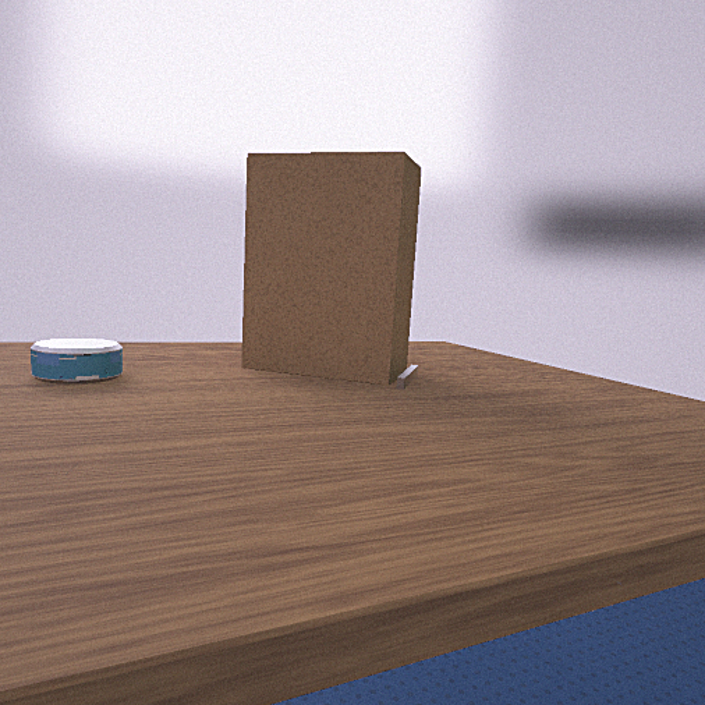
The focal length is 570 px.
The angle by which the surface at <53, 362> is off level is 90°.
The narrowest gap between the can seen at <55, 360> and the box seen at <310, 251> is 139mm.
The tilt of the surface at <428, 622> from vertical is 0°.
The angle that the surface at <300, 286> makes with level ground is 90°.
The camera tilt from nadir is 82°.
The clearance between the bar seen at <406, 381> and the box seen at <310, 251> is 6mm.
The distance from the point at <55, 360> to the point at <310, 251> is 286mm.
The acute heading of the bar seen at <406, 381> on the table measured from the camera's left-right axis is 75°.
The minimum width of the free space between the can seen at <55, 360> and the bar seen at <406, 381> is 292mm.
